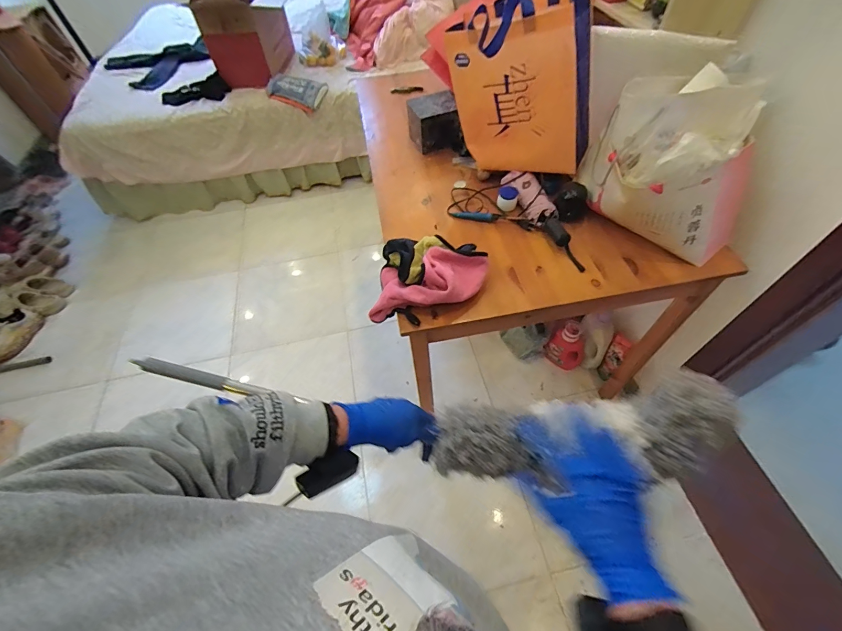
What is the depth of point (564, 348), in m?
1.35
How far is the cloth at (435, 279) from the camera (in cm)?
78.4
